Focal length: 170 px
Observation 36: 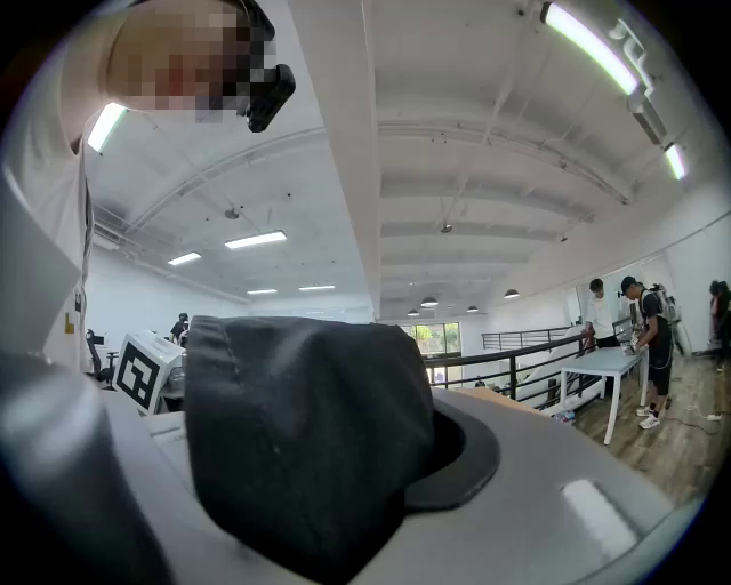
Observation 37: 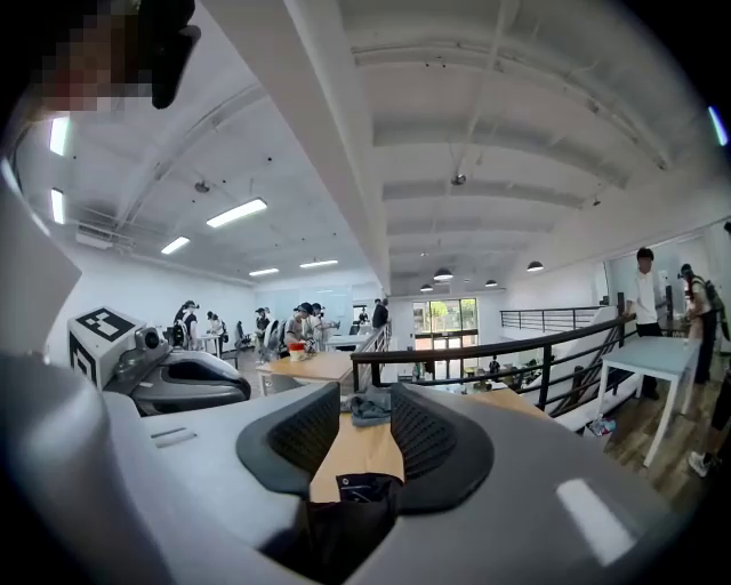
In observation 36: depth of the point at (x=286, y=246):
14 ft.
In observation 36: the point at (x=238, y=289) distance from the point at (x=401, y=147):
23 ft.
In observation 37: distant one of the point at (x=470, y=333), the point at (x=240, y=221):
The point at (x=470, y=333).
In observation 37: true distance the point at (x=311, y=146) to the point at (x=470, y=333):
26 ft.
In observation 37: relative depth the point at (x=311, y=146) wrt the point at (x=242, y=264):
-17 ft.
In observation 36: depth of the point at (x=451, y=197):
9 ft.
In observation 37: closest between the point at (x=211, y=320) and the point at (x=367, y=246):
The point at (x=367, y=246).
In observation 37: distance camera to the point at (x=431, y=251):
19 ft.
